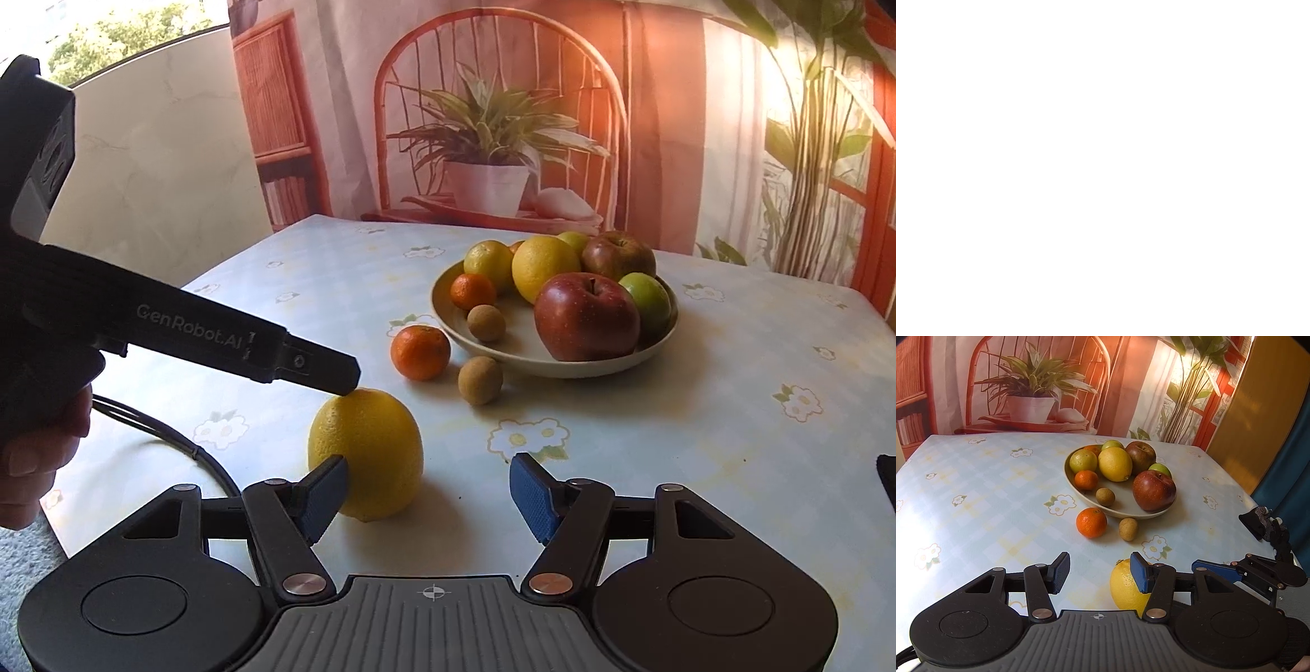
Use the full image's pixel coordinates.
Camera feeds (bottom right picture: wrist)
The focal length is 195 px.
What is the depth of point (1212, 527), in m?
0.311
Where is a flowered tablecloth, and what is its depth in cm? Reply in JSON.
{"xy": [974, 496], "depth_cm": 25.0}
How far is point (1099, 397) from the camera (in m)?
0.499
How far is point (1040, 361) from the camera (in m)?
0.378
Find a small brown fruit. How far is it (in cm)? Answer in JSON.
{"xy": [1128, 529], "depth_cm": 24.0}
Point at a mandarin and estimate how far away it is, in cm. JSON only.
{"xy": [1091, 522], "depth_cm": 22.7}
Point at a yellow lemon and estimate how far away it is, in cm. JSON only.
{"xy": [1125, 588], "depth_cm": 14.6}
